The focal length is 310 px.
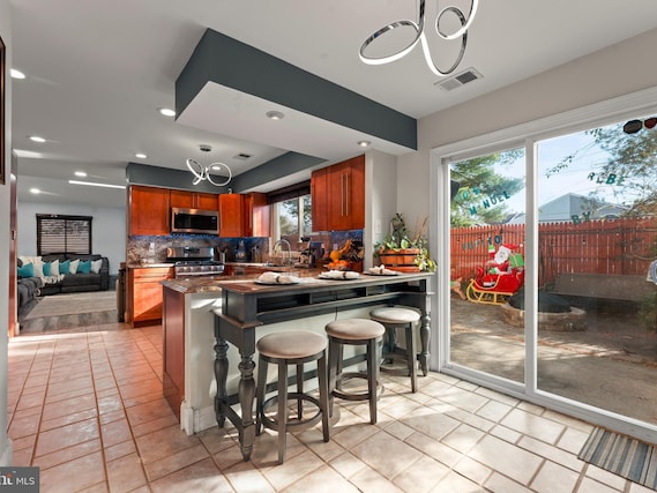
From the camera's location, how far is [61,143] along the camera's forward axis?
13.3 feet

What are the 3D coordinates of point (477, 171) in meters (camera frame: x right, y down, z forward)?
(1.37, -0.69, 2.87)

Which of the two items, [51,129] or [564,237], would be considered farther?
[51,129]

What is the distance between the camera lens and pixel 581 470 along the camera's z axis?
5.50 ft

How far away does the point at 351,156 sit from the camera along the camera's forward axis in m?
3.44

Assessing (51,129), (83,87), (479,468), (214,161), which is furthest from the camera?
(214,161)

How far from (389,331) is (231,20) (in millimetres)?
2829

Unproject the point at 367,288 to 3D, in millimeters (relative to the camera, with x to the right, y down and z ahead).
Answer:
(334, 353, 2654)

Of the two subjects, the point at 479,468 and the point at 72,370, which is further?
the point at 72,370

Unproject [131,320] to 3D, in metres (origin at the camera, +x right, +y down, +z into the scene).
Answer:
(-2.99, 1.12, 4.73)

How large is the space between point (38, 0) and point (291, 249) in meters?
3.95

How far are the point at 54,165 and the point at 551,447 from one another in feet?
23.6

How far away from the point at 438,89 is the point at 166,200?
4588 mm

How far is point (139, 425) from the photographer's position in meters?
2.11

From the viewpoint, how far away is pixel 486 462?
5.71 ft

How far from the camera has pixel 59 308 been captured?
19.7 ft

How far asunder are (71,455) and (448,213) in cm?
328

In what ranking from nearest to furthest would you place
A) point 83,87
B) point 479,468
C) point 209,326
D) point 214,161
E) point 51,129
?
point 479,468 < point 209,326 < point 83,87 < point 51,129 < point 214,161

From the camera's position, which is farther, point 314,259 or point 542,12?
point 314,259

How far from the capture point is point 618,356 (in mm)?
2158

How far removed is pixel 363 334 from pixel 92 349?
351cm

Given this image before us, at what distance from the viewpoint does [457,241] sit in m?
2.98

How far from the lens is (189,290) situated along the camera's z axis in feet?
6.52
